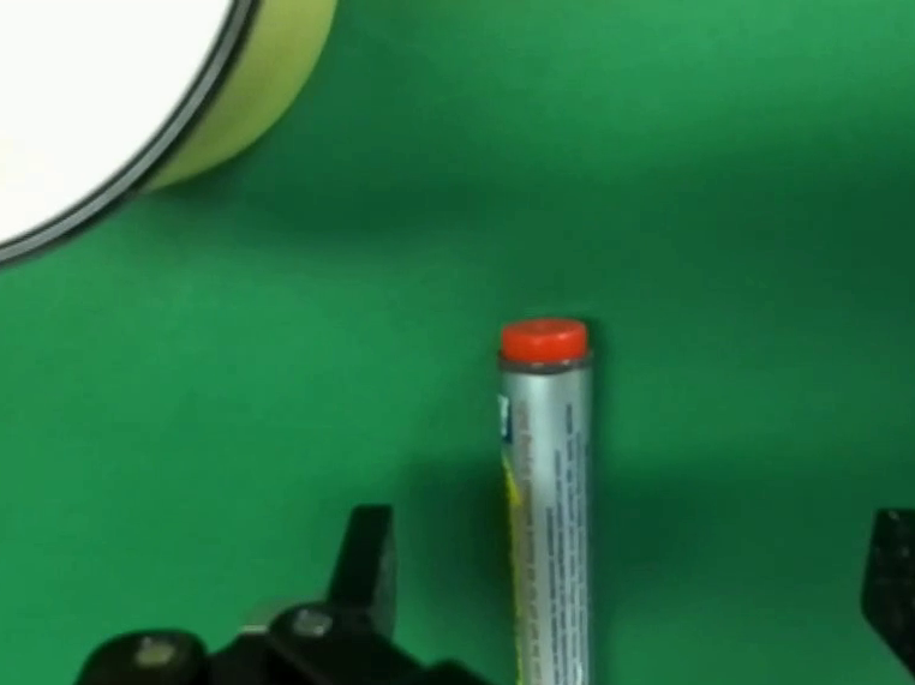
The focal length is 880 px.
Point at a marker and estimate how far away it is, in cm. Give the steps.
Pixel: (544, 343)
Endpoints: (510, 530), (588, 530)
Size in the image = 588 - 510 = 78 px
Real size ≈ 1.6 cm
Distance = focal length · real size / size in the image = 880 · 1.6 / 78 = 18.1 cm
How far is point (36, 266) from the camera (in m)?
0.176
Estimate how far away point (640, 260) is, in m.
0.176
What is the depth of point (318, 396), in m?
0.186
